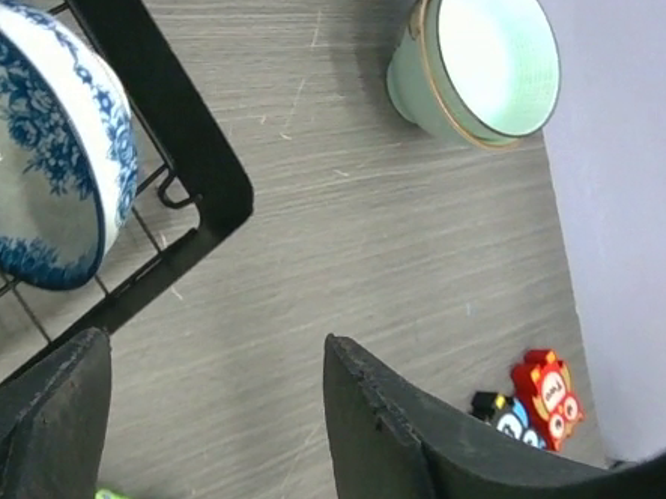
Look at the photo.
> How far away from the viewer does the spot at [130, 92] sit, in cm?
31.0 cm
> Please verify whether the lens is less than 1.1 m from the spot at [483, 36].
yes
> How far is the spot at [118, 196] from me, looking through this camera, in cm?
21.2 cm
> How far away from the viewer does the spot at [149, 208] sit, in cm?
33.8 cm
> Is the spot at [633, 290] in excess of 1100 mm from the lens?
no
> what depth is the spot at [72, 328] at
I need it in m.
0.297 m
